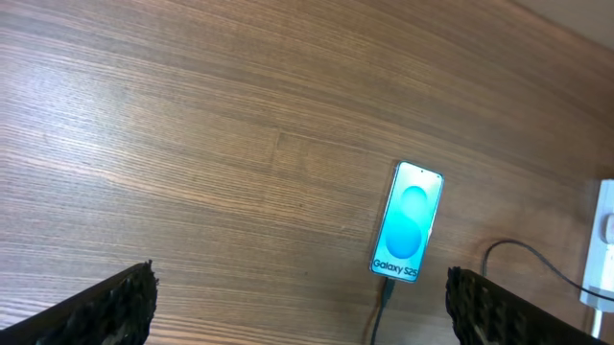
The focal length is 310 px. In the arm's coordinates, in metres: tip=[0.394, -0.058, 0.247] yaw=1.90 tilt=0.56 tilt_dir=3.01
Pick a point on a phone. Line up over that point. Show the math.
Phone: at (408, 218)
Spot straight below the gripper: (244, 212)
Offset right in the image ≈ 0.204 m
Offset up in the image ≈ -0.012 m
Image right, in the arm's axes = (cos(yaw), sin(yaw)) = (cos(1.90), sin(1.90)) = (-0.323, 0.946)
Image up, in the arm's axes = (-sin(yaw), cos(yaw)) = (-0.946, -0.323)
Move = offset right · image right + offset up · image up = 0.204 · (-0.323, 0.946) + (-0.012) · (-0.946, -0.323) = (-0.055, 0.197) m
New position = tip + move = (0.394, -0.058) + (-0.055, 0.197) = (0.339, 0.139) m
Distance to move = √((-0.055)² + 0.197²) = 0.205 m
Lined up already (within 0.02 m)? 0.205 ≥ 0.02, so no
